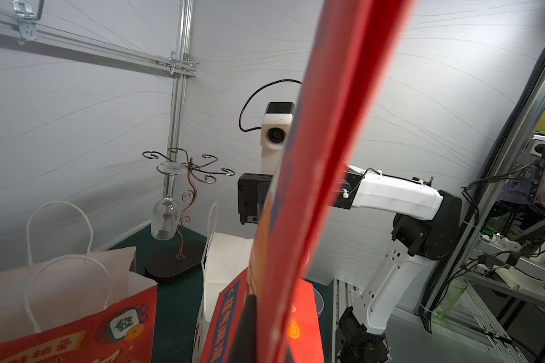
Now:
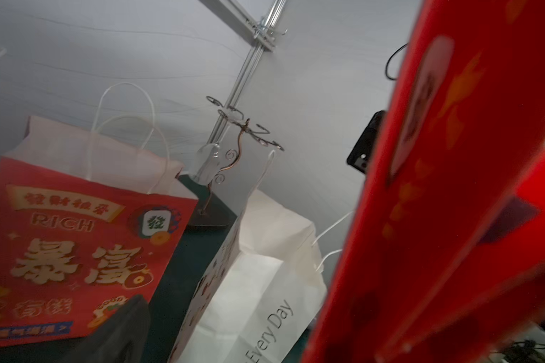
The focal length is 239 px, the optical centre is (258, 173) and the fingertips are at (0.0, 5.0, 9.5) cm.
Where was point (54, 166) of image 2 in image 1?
out of view
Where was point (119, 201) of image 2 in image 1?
[78, 329]
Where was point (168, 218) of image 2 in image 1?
[135, 314]
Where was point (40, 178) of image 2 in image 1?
out of view
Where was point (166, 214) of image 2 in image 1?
[131, 312]
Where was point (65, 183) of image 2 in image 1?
[15, 347]
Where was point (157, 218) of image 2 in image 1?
[124, 320]
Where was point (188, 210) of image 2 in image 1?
[151, 297]
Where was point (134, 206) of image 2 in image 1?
[95, 324]
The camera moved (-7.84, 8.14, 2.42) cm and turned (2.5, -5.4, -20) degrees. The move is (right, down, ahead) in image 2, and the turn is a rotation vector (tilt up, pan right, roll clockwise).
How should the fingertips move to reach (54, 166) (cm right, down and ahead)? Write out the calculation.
Same point in image 1: out of view, so can't triangulate
Depth: about 24.8 cm
Right of the camera = (x - centre x) * depth / focal length = (54 - 258) * 24.8 / 239 = -21.2 cm
Down from the camera = (y - centre y) * depth / focal length = (166 - 173) * 24.8 / 239 = -0.7 cm
Offset = (right, down, depth) - fingertips = (-21.2, -0.7, 24.8) - (0.0, 5.0, 9.5) = (-21.2, -5.7, 15.3) cm
Between the fingers? no
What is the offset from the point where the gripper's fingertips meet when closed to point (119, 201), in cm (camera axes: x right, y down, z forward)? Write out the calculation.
Same point in image 1: (78, 329)
Lens distortion: small, but non-square pixels can throw off triangulation
Depth: about 28.8 cm
Right of the camera: about -16.8 cm
Down from the camera: about 3.1 cm
Offset = (right, down, depth) - fingertips = (-16.8, 3.1, 28.8) - (0.0, 5.0, 9.5) = (-16.8, -1.9, 19.3) cm
Between the fingers? no
